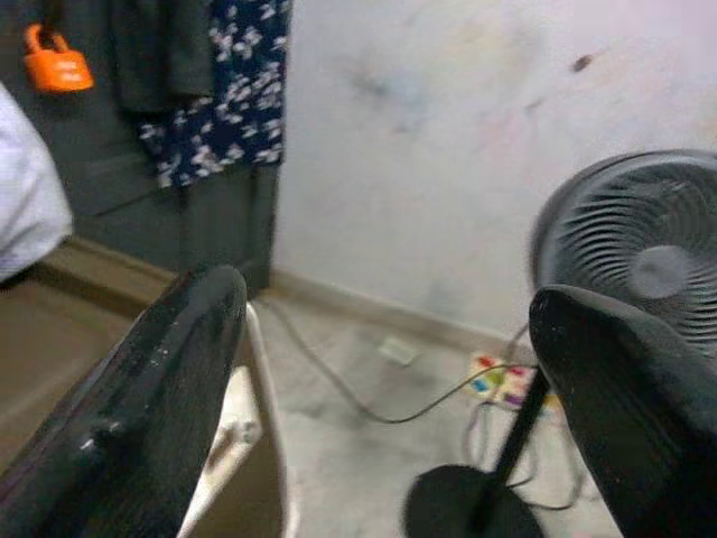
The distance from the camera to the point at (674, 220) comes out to 0.507 metres.
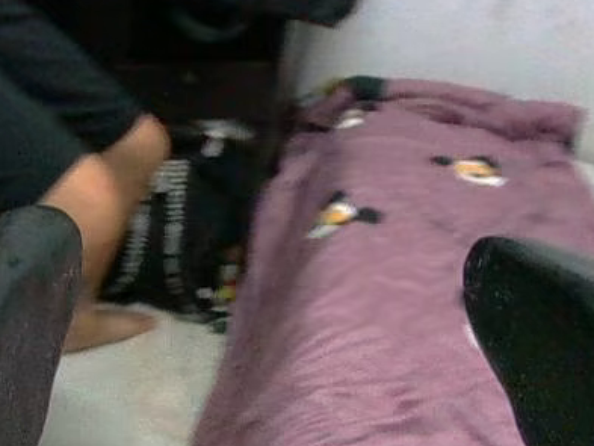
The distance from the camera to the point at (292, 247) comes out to 0.940 metres.
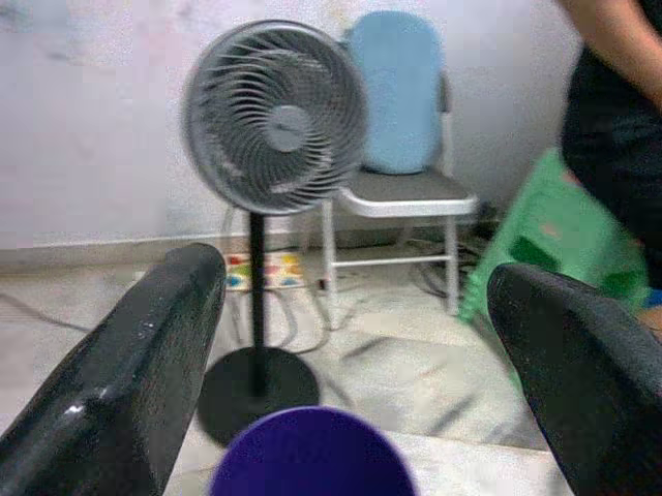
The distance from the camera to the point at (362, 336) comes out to 1.167 metres.
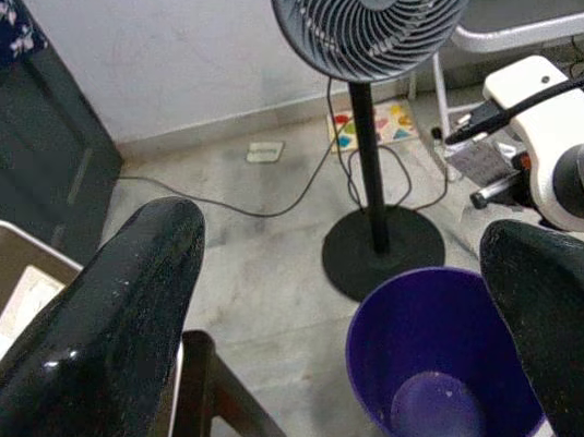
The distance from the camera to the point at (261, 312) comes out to 1.009 metres.
